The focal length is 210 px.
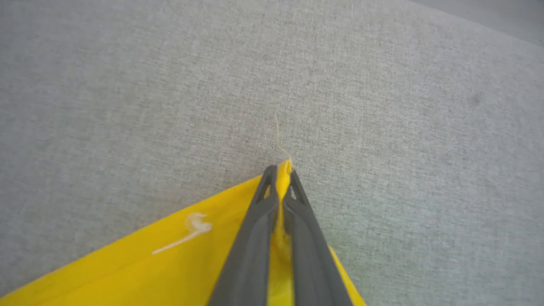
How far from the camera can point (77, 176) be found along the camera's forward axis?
0.10 m

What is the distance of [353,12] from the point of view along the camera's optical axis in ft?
0.47

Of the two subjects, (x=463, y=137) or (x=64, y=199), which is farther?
(x=463, y=137)

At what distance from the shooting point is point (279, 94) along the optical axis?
0.12 meters

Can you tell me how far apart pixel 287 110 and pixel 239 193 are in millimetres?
52

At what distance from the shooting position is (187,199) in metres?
0.10

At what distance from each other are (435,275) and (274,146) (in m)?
0.11

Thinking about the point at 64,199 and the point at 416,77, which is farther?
the point at 416,77

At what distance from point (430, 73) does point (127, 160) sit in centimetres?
18.7

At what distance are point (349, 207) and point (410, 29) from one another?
0.439 feet

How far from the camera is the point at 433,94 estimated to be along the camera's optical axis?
5.14 inches

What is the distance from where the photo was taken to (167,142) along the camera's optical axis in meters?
0.11

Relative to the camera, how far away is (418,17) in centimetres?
14.9

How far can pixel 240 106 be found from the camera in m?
0.11

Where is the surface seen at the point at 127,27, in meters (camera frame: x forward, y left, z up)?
(0.119, 0.085, 0.074)

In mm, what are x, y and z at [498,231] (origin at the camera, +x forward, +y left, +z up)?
(117, -134, -47)

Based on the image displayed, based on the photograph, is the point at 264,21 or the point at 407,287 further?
the point at 264,21

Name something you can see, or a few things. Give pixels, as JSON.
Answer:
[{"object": "pale loose thread", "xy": [278, 136]}]
